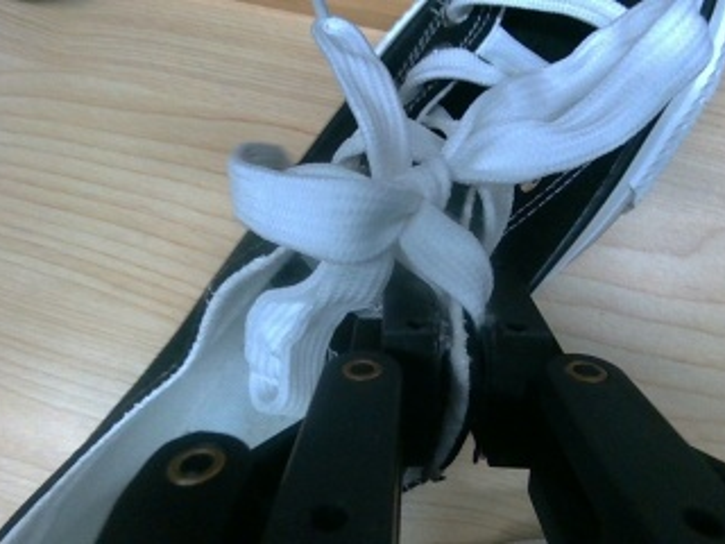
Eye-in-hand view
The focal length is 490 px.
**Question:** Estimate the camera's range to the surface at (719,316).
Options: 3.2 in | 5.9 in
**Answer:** 5.9 in

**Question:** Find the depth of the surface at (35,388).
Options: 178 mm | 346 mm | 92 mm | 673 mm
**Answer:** 178 mm

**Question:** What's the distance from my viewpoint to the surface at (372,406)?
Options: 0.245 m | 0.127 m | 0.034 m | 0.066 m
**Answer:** 0.066 m

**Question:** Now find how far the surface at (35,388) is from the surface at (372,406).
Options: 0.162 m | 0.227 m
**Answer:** 0.162 m

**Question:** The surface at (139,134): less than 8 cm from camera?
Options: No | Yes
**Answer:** No

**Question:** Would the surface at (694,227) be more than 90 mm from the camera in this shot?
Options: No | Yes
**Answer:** Yes

